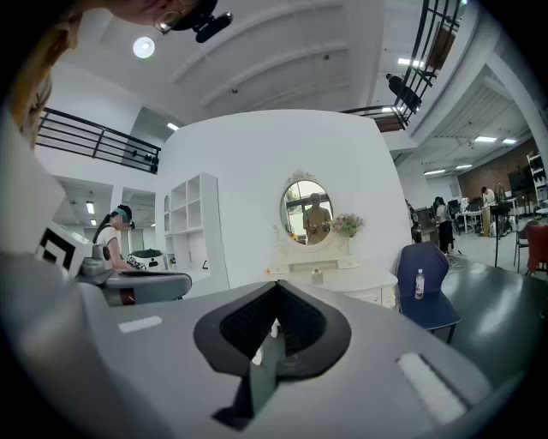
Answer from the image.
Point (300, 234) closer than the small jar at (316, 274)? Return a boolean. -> False
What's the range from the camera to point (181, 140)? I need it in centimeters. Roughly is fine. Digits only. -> 209
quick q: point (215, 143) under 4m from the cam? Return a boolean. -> True
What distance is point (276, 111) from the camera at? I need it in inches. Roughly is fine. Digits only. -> 50
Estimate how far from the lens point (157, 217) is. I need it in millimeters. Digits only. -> 2146
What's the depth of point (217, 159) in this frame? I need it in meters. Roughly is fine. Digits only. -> 1.56
